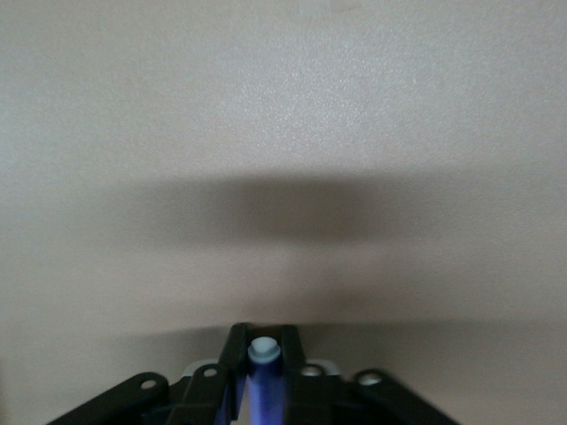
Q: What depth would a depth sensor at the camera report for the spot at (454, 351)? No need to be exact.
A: about 6 inches
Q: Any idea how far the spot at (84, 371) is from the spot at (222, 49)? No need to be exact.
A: about 6 inches
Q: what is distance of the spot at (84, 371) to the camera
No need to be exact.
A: about 6 inches
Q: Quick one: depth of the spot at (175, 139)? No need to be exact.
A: about 5 inches
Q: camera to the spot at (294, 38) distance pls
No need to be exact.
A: about 5 inches
